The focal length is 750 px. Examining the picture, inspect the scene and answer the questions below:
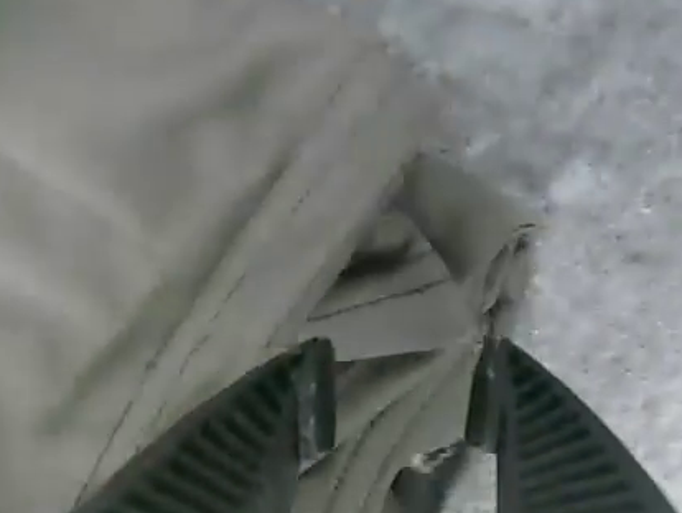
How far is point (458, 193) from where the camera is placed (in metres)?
0.171

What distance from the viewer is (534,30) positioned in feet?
0.536

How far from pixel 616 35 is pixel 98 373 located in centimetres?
14.4

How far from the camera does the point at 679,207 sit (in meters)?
0.178

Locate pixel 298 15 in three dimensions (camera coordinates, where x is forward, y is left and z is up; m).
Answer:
(0.164, 0.009, 0.053)

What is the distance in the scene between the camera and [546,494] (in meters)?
0.093

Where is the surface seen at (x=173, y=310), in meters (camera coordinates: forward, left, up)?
(0.181, 0.040, -0.013)

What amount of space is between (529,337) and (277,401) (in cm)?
9.8

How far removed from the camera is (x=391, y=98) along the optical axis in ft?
0.553

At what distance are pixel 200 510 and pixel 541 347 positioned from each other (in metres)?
0.123

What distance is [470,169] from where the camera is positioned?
0.577 ft

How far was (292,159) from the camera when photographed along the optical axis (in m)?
0.173

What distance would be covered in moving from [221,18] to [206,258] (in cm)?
5.5

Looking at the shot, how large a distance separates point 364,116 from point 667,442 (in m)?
0.124

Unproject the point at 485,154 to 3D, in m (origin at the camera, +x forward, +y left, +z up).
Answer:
(0.174, -0.034, 0.024)

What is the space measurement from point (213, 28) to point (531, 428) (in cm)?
11.0

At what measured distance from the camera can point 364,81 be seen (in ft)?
0.551

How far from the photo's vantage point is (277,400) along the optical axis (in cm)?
11.5
